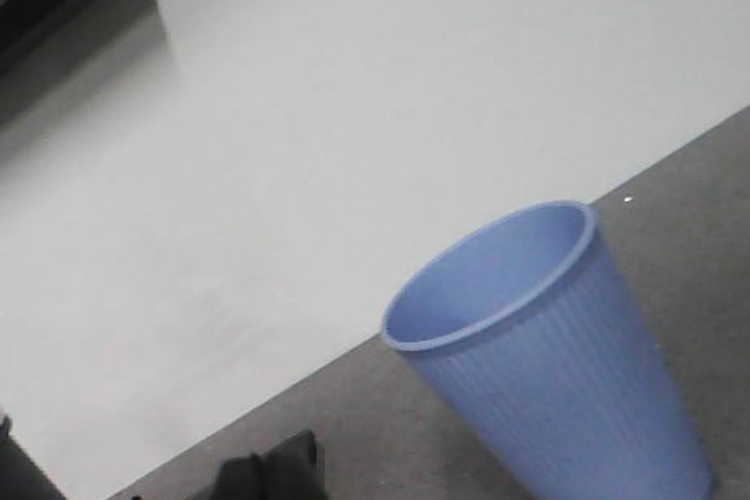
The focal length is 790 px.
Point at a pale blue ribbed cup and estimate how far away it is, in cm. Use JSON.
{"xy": [521, 322], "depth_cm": 23.7}
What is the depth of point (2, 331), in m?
0.61
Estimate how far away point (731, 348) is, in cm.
33.2
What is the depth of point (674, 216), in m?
0.46
